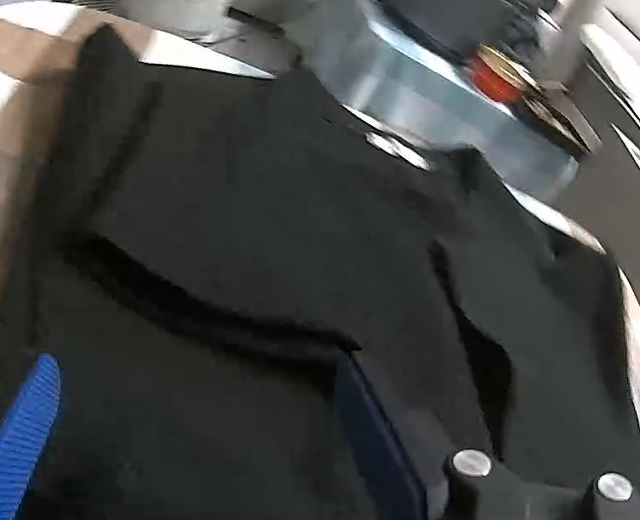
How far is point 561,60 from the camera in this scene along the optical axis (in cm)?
282.8

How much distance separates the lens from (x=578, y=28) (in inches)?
106.56

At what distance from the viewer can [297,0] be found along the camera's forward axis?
1552mm

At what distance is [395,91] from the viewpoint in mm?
1014

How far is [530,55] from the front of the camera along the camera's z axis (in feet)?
4.76

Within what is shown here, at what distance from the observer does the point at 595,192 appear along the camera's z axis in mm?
1068

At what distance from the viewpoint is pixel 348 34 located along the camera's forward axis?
1.12m

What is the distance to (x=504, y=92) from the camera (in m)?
1.09

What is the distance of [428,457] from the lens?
8.9 centimetres
